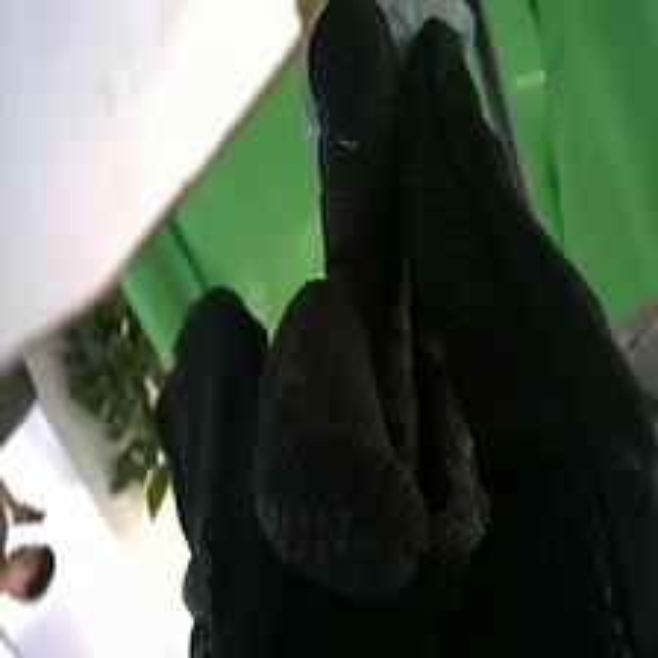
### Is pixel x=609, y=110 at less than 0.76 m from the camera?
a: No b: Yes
a

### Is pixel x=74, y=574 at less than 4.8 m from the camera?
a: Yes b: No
a

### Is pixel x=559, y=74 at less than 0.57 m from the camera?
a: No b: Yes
a

